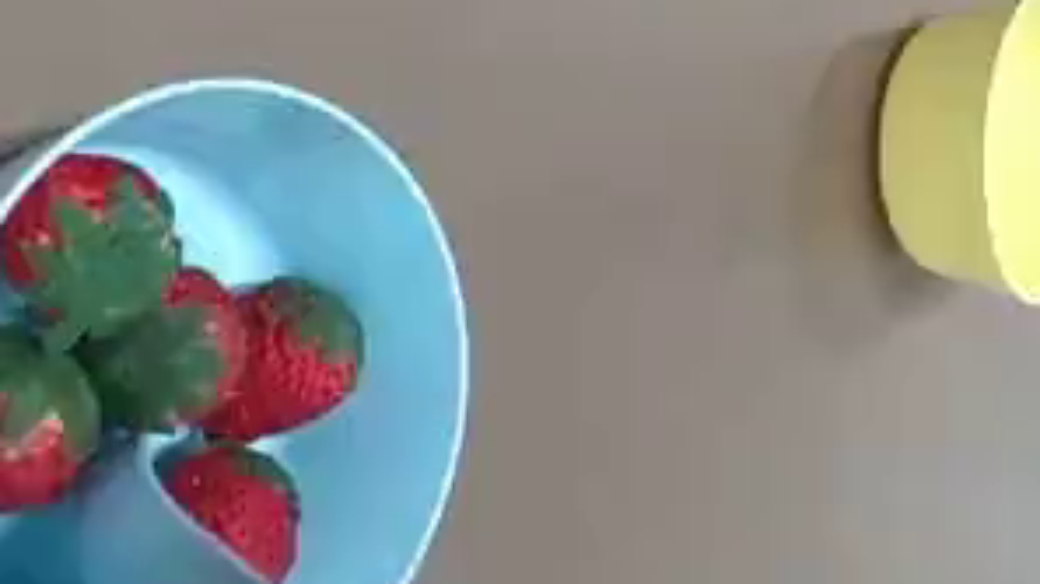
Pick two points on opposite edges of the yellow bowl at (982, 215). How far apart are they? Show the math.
Physical size ≈ 9.8 cm
Edges: (992, 8), (992, 285)
Size in the image = 285 − 8 = 277 px
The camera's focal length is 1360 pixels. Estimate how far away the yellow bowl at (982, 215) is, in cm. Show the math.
Distance = focal length × physical size / size in the image = 1360 × 9.8 / 277 = 48.1 cm
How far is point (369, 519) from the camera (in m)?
0.283
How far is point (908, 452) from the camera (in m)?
0.547
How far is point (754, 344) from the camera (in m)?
0.458
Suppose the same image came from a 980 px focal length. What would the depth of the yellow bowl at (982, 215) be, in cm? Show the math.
Distance = focal length × physical size / size in the image = 980 × 9.8 / 277 = 34.7 cm
